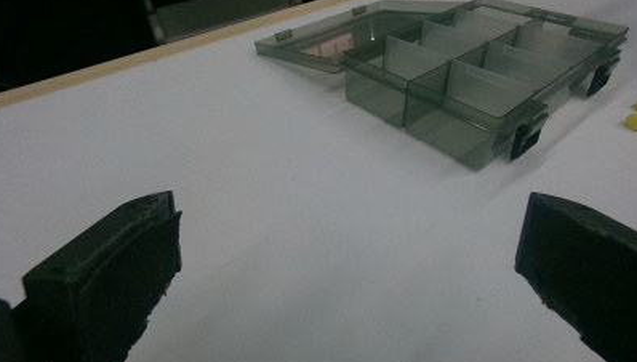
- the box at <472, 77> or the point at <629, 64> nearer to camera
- The box at <472, 77>.
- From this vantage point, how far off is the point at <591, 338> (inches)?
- Approx. 2.8 in.
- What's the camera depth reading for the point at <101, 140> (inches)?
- Approx. 10.5 in.
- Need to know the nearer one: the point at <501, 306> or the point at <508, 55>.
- The point at <501, 306>.
